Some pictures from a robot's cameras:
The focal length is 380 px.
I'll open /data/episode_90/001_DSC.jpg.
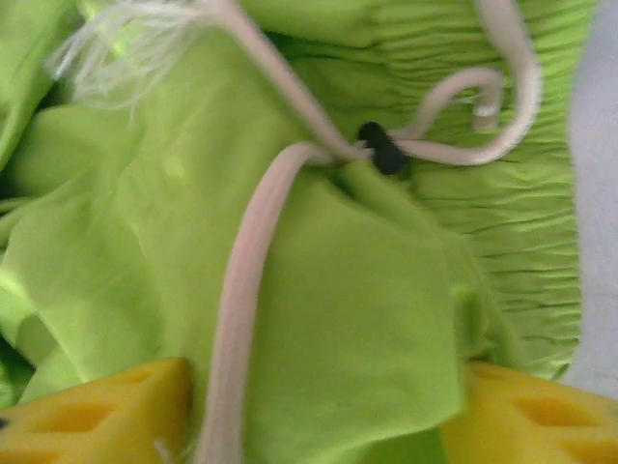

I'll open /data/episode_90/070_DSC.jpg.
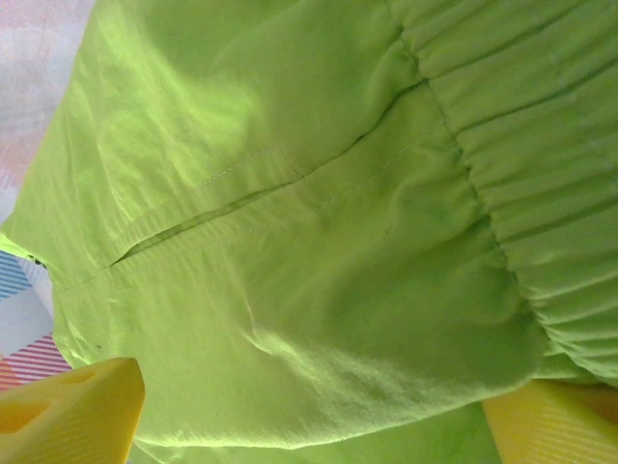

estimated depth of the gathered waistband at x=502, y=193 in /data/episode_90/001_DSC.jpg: 3.8 inches
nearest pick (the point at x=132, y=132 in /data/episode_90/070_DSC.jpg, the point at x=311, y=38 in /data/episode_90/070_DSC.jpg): the point at x=311, y=38 in /data/episode_90/070_DSC.jpg
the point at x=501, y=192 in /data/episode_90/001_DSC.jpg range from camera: 3.8 inches
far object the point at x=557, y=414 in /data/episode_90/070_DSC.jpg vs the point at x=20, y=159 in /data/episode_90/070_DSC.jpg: the point at x=20, y=159 in /data/episode_90/070_DSC.jpg
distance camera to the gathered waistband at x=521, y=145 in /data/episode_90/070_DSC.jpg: 2.5 inches
